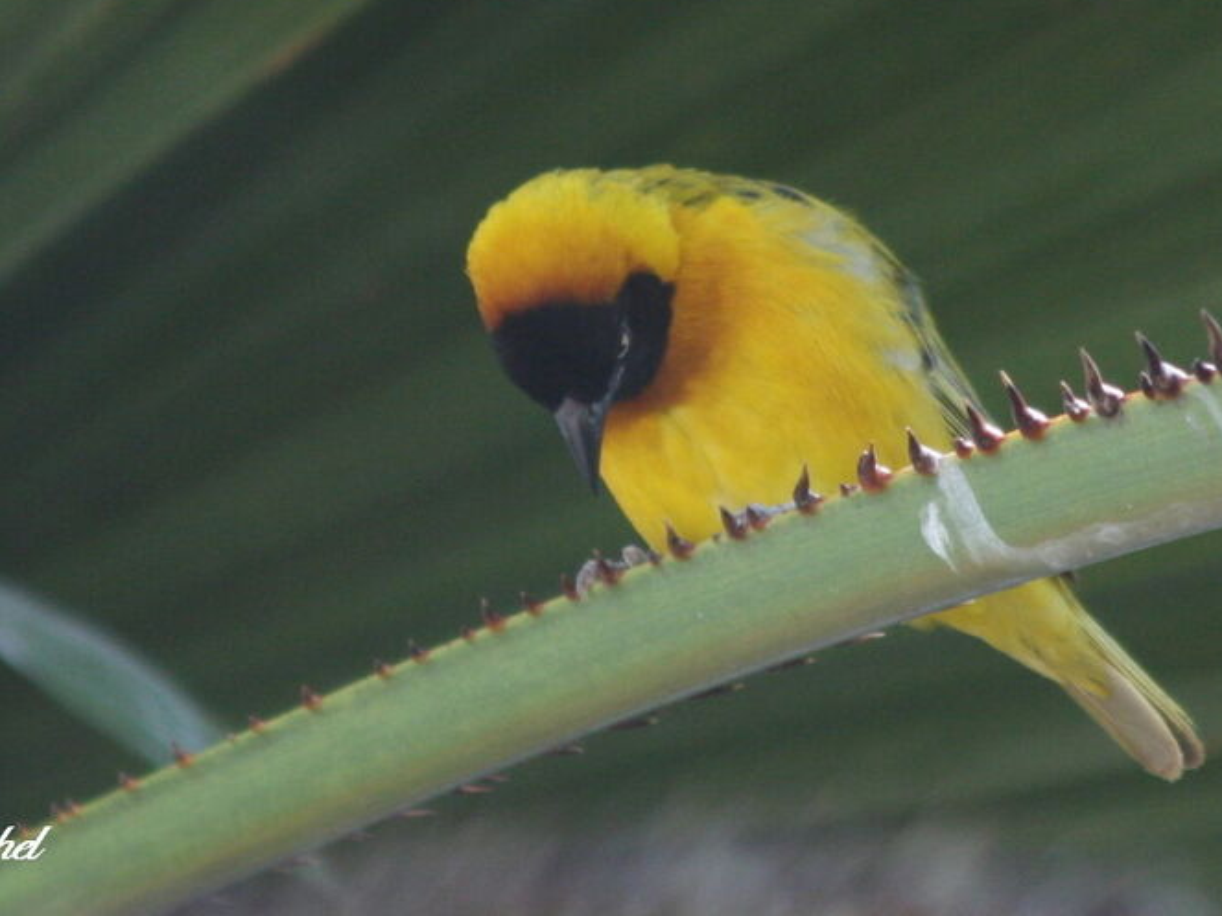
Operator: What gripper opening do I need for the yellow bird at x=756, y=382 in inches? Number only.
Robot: 1.9
